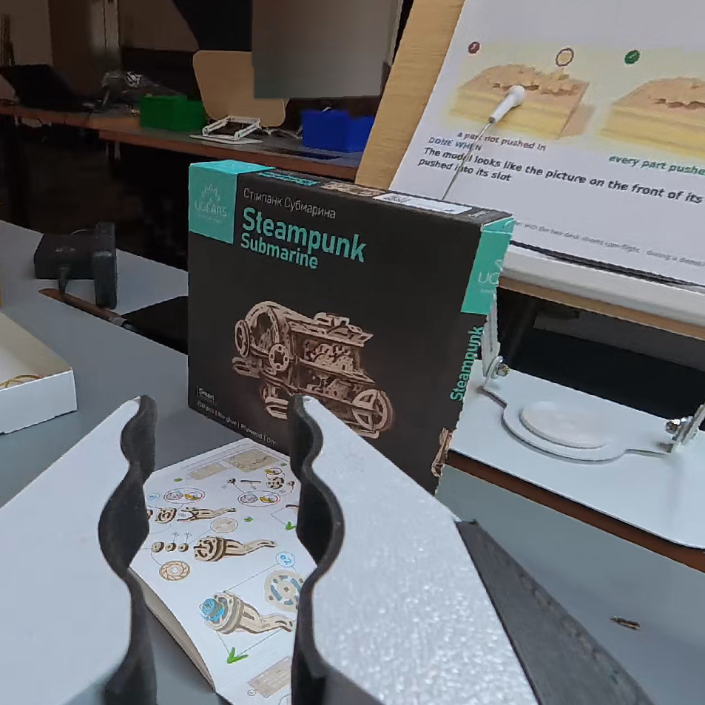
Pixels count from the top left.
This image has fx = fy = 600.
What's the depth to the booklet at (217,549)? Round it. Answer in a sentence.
The depth is 28 cm.

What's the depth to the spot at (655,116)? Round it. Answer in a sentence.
The depth is 37 cm.

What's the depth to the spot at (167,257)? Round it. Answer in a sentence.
The depth is 226 cm.

